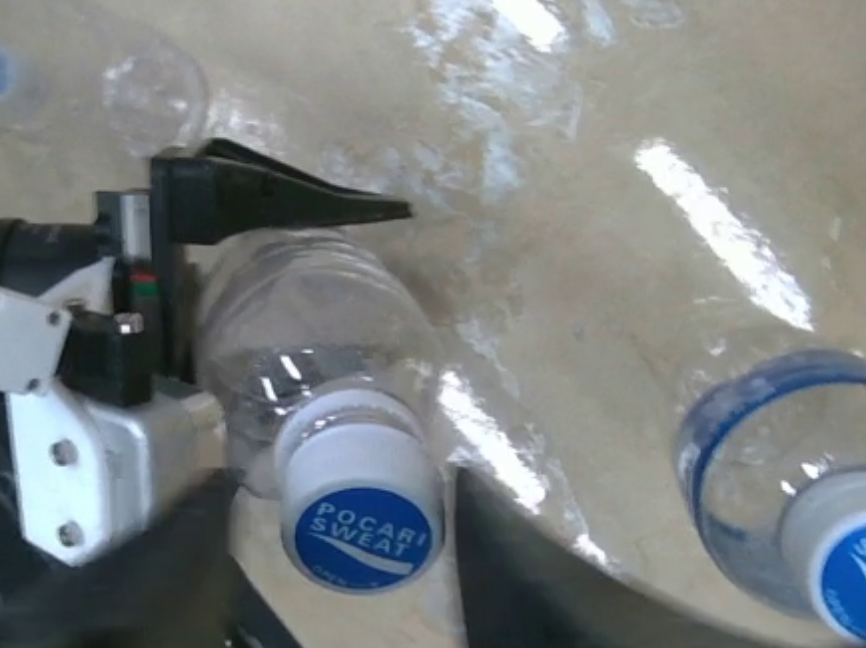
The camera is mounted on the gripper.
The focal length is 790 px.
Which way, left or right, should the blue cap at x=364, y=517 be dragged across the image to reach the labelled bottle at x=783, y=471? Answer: Right
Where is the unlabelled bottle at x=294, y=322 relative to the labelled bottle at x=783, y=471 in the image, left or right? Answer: Left
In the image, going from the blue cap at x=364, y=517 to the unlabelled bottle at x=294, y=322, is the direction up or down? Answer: Up
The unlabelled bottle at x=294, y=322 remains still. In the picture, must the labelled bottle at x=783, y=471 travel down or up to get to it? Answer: Up
